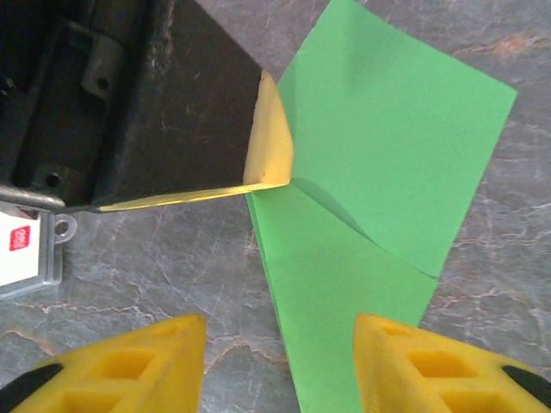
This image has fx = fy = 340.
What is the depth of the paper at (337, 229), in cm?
16.5
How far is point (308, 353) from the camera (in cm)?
13.9
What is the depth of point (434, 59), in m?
0.17
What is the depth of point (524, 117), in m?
0.15
